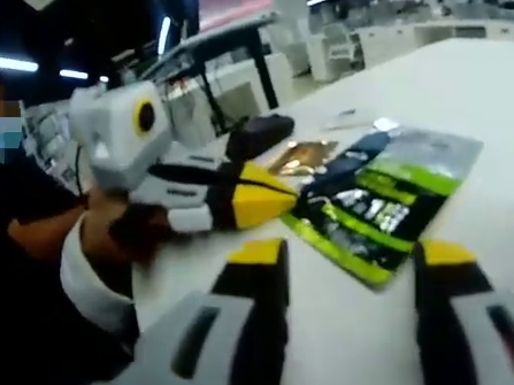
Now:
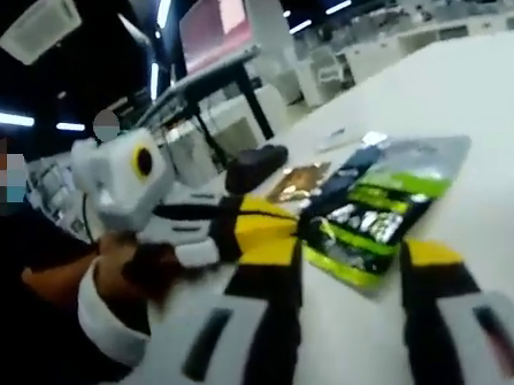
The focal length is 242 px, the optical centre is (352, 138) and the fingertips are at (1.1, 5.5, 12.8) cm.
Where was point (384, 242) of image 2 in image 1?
[389, 232]
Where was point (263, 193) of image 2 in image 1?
[265, 164]
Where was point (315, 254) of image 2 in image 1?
[316, 236]
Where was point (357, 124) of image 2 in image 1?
[367, 108]
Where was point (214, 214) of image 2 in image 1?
[212, 180]
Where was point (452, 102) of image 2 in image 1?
[467, 102]
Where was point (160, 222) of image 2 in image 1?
[155, 182]
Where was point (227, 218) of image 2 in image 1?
[225, 186]
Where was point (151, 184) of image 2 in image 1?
[150, 141]
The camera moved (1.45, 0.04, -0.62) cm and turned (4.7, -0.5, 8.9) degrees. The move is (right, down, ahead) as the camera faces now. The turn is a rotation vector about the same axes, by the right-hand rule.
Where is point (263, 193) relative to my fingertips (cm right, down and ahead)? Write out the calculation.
Same point in image 1: (265, 164)
Lens distortion: too large to triangulate
Depth: about 26.4 cm
Right of the camera: about -10.4 cm
Down from the camera: about 6.4 cm
Offset = (right, down, depth) - fingertips = (-10.4, 6.4, 26.4) - (1.1, 5.5, 12.8) = (-11.5, 0.9, 13.6) cm
Would closing now pinch that exact spot? no
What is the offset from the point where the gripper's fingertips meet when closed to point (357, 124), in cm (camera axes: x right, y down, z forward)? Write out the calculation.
Same point in image 1: (367, 108)
Lens distortion: small
Without the rotation = (367, 108) rotated by (-4.7, 0.5, -8.9) degrees = (366, 126)
Shift in x = 366 - 357 = 9 px, too small to triangulate
Depth: about 36.3 cm
Right of the camera = (x - centre x) * depth / focal length = (357 - 352) * 36.3 / 242 = 0.8 cm
Down from the camera = (y - centre y) * depth / focal length = (124 - 138) * 36.3 / 242 = -2.1 cm
Offset = (right, down, depth) - fingertips = (0.8, -2.1, 36.3) - (1.1, 5.5, 12.8) = (-0.3, -7.6, 23.5) cm
Would closing now pinch that exact spot? no
